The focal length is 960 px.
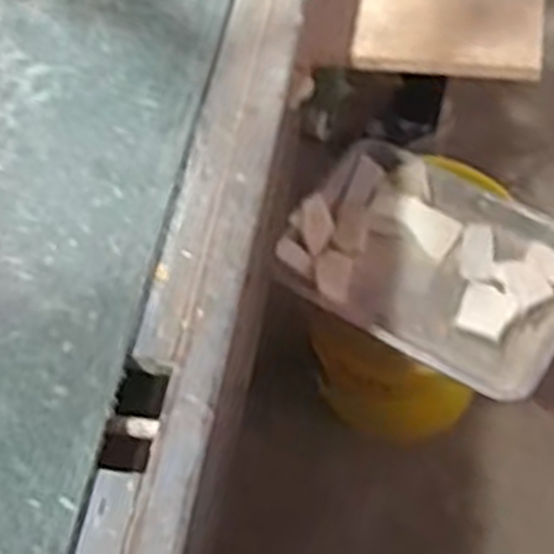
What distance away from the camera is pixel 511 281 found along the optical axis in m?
1.334

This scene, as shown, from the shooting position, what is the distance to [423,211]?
1.411m

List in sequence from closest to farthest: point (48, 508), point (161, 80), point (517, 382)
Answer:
point (48, 508), point (161, 80), point (517, 382)

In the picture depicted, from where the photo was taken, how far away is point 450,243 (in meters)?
1.378

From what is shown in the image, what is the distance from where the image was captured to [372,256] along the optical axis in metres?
1.382

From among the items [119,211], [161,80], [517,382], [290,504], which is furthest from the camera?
[290,504]

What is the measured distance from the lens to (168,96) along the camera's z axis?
108.0cm

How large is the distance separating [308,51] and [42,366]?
2.182 ft

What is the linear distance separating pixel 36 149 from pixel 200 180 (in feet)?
0.618

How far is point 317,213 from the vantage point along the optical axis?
1.368 m

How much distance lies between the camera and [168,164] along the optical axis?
1.021 meters

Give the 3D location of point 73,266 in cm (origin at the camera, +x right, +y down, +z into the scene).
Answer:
(-20.1, -1.0, 94.7)

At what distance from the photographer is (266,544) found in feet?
5.067

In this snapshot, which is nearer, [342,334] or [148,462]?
[148,462]

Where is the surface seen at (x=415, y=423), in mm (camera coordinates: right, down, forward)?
(230, 243, 1599)

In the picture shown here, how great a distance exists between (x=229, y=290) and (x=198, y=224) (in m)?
0.085

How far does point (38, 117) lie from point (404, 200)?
0.579 m

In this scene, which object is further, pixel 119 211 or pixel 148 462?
pixel 119 211

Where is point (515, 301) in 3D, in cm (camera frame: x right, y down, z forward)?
(32.5, 3.4, 131.3)

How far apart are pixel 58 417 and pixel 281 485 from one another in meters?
0.774

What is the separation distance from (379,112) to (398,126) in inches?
1.97

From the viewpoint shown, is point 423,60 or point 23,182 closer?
point 23,182

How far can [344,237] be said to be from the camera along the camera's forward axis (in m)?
1.399
